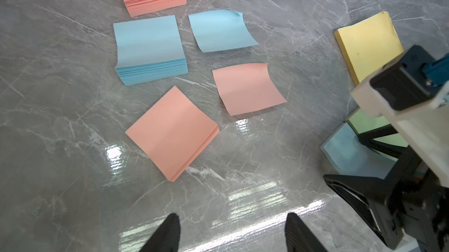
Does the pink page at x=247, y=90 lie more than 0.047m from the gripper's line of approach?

nope

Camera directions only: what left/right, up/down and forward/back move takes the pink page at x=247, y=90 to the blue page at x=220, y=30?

0.037m left, then 0.081m up, then 0.012m forward

